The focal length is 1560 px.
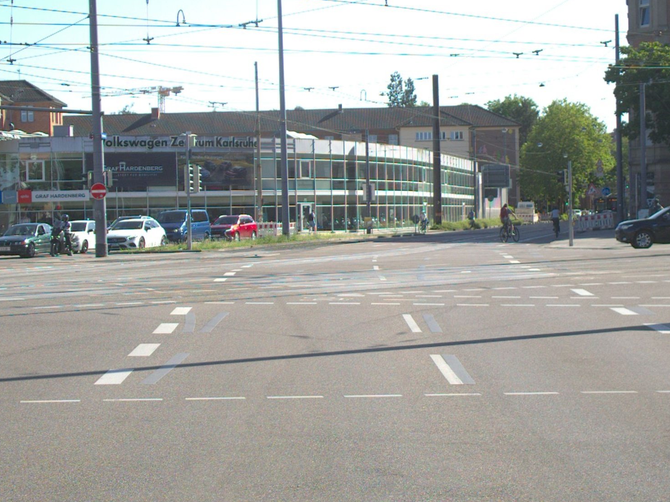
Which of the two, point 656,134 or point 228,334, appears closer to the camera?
point 228,334

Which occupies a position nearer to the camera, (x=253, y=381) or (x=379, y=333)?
(x=253, y=381)

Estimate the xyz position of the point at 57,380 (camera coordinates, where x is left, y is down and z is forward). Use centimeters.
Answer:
(269, 125, 1505)

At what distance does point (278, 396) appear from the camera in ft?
45.0

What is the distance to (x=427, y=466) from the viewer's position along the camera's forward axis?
9.75 m

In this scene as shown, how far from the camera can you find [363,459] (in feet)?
32.9

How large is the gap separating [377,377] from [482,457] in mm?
5119

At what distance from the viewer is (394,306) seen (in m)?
25.0

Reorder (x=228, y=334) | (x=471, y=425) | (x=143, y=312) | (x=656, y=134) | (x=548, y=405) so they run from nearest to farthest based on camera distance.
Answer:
1. (x=471, y=425)
2. (x=548, y=405)
3. (x=228, y=334)
4. (x=143, y=312)
5. (x=656, y=134)

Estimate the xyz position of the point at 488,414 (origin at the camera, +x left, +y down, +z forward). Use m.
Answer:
(-1.22, 1.30, 12.43)

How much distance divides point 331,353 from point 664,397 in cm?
491

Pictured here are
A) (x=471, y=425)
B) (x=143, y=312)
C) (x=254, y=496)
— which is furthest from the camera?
(x=143, y=312)

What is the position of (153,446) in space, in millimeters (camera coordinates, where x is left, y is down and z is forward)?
(1240, 1329, 10613)

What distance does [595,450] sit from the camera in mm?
10504

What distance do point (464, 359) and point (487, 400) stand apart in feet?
11.1

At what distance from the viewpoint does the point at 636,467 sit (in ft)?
32.0

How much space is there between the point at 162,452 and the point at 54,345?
8610 millimetres

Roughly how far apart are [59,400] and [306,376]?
299 centimetres

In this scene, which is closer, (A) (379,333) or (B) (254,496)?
(B) (254,496)

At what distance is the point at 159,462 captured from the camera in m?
9.84

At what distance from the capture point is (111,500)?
8.47 m

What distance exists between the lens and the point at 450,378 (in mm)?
15208

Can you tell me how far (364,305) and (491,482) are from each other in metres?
15.8
